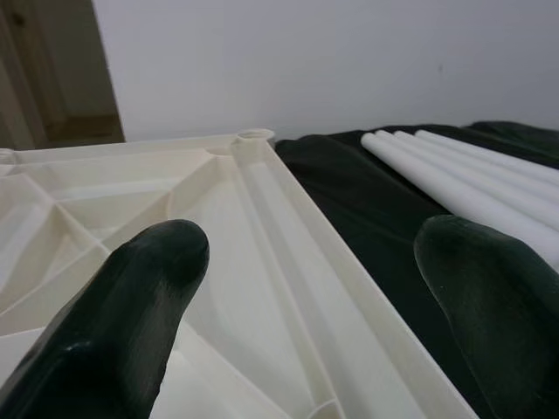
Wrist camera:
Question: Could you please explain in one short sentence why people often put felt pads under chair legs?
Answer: Felt pads help keep chair legs from scratching the floor and make them quieter to move.

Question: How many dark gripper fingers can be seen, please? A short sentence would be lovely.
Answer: Two dark gripper fingers can be seen.

Question: Can you measure the white tabletop near <261, 263> to the spot at pixel <143, 133>, in meters?
Answer: about 0.340 m

Question: Can you tell how far the spot at pixel <464, 346> is from the camera, in meters?
Answer: about 0.082 m

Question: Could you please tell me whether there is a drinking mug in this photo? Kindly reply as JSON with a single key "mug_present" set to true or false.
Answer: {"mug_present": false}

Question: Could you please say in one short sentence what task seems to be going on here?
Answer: It looks like a piece of white plastic furniture, perhaps a small table, is being put together.

